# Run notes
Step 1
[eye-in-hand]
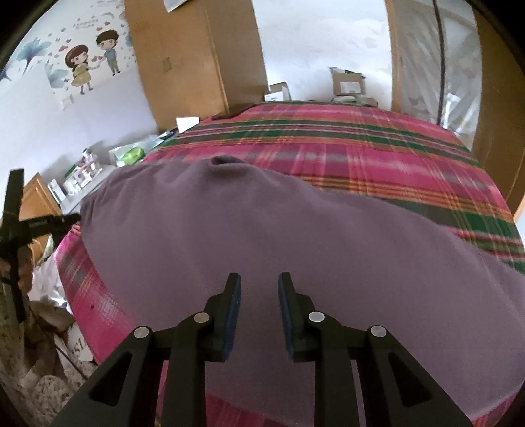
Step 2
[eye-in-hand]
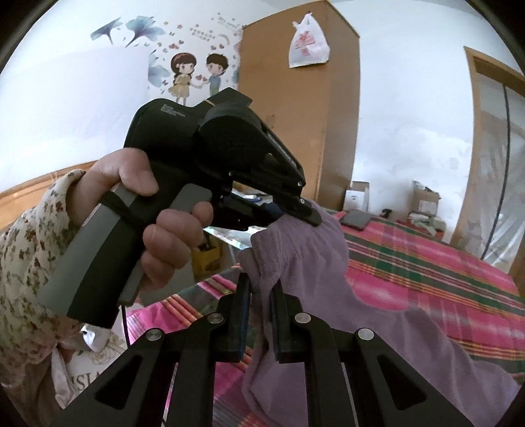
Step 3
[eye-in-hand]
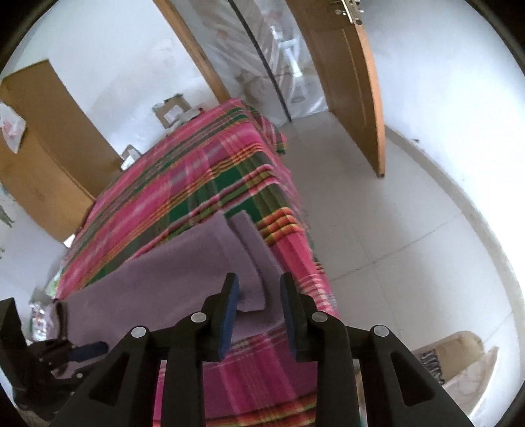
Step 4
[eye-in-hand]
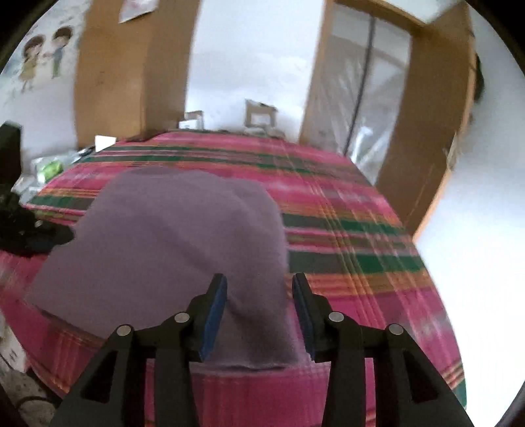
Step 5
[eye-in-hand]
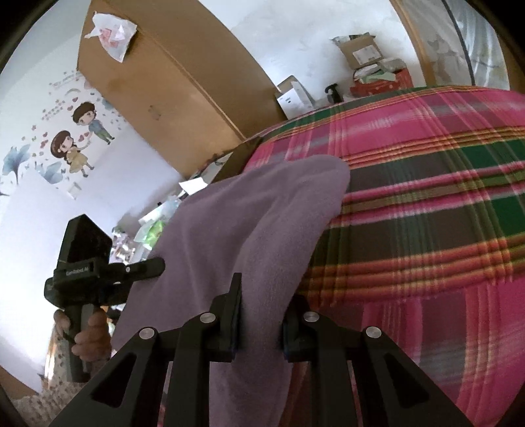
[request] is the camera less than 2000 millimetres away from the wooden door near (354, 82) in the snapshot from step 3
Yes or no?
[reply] Yes
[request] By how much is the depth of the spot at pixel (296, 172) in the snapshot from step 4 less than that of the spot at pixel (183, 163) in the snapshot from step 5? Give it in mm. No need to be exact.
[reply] 966
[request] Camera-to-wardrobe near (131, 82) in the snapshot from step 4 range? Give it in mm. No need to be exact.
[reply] 794
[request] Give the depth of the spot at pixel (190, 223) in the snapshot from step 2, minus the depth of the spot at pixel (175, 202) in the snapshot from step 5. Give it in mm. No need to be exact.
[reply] -832
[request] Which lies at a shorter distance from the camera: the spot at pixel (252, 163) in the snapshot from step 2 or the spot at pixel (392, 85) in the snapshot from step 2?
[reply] spot at pixel (252, 163) in the snapshot from step 2
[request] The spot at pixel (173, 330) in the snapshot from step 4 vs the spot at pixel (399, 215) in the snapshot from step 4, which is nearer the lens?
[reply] spot at pixel (173, 330) in the snapshot from step 4
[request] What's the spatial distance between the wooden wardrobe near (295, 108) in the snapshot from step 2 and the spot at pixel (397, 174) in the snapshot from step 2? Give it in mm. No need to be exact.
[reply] 878
